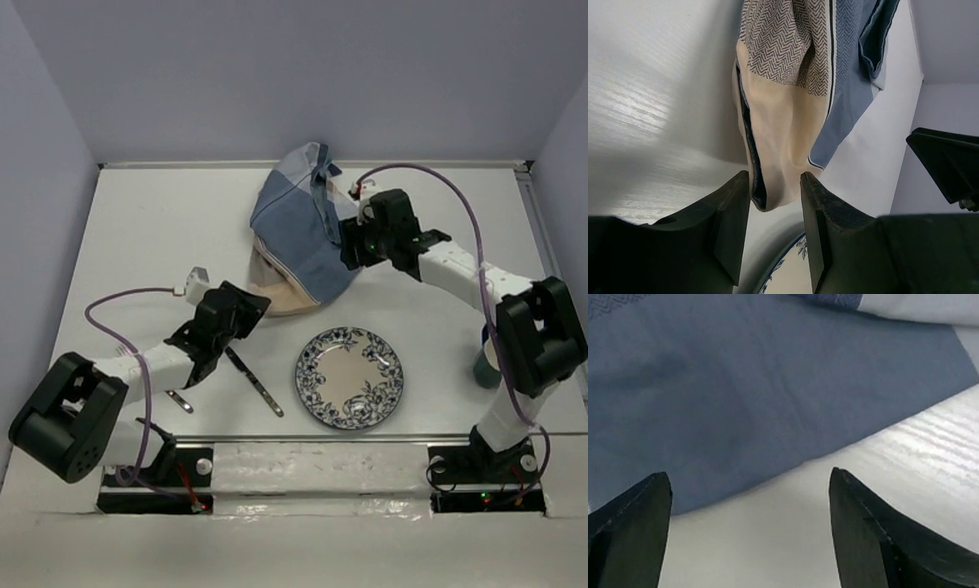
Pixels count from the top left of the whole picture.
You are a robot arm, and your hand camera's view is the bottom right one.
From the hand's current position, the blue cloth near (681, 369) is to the left.
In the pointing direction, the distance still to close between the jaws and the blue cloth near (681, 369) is 8.5 centimeters.
